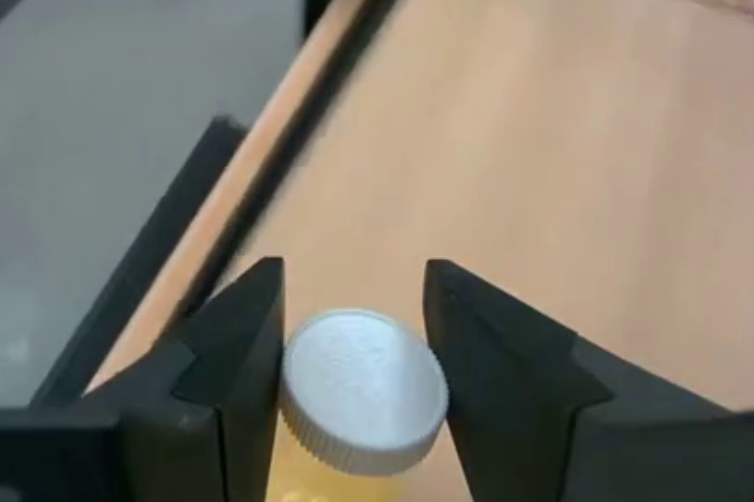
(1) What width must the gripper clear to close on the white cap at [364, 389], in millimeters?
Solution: 25 mm.
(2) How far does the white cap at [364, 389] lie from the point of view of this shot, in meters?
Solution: 0.087 m.
